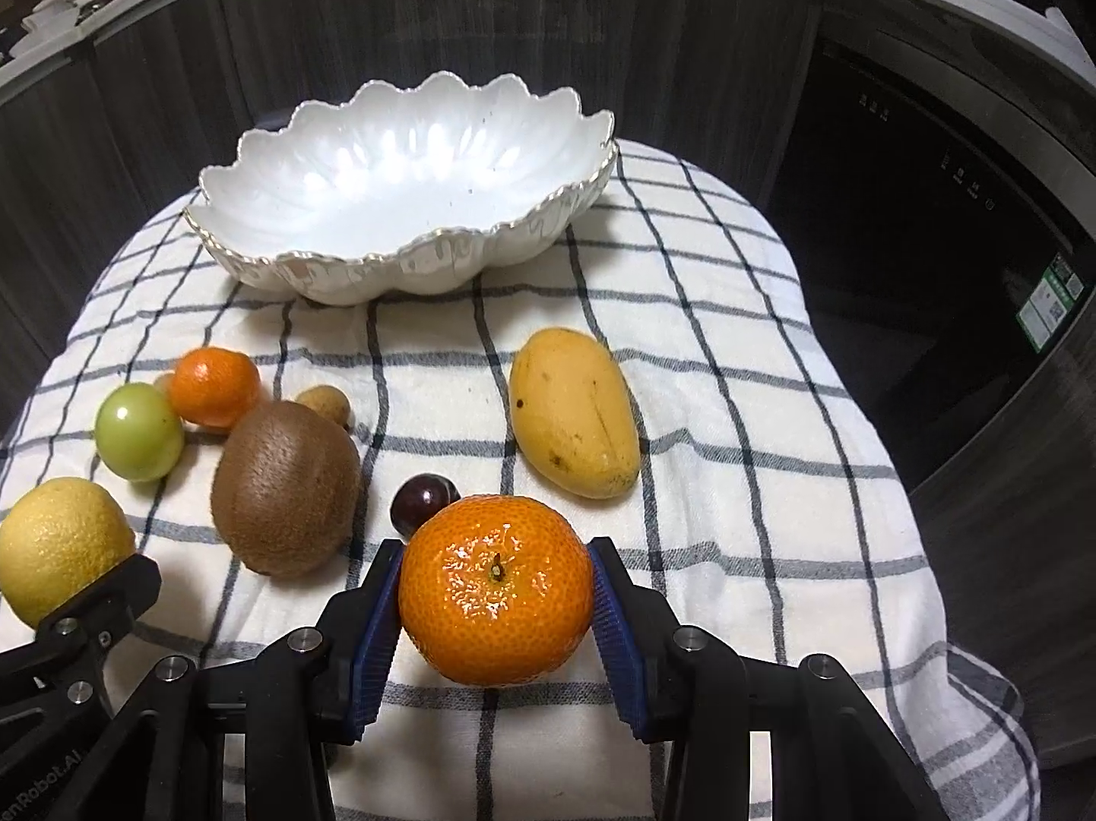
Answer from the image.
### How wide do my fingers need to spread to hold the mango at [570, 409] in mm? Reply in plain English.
A grasp on the mango at [570, 409] requires a jaw opening of about 47 mm.

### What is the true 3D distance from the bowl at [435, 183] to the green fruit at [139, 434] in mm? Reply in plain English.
The Euclidean distance from the bowl at [435, 183] to the green fruit at [139, 434] measures 277 mm.

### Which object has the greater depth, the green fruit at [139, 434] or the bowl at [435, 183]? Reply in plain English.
Of the green fruit at [139, 434] and the bowl at [435, 183], the one farther from the camera is the bowl.

